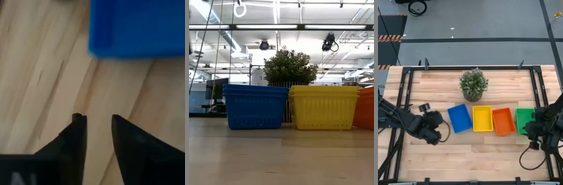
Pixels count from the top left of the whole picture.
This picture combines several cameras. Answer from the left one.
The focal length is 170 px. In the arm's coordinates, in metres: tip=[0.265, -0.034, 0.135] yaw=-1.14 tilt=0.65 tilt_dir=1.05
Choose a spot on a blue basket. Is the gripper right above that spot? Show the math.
Blue basket: at (162, 25)
Going straight down, the gripper lands at: (134, 122)
Error right in the picture ≈ 0.047 m
Error up in the picture ≈ 0.134 m
Picture right, in the arm's axes = (cos(yaw), sin(yaw)) = (cos(-1.14), sin(-1.14)) = (0.418, -0.909)
Picture up, in the arm's axes = (-sin(yaw), cos(yaw)) = (0.909, 0.418)
Move = error right × picture right + error up × picture up = 0.047 × (0.418, -0.909) + 0.134 × (0.909, 0.418) = (0.141, 0.013) m
Target = tip + move = (0.265, -0.034) + (0.141, 0.013) = (0.406, -0.021) m
Length of the move = √(0.141² + 0.013²) = 0.142 m
Lined up (within 0.02 m)? 0.142 ≥ 0.02, so no
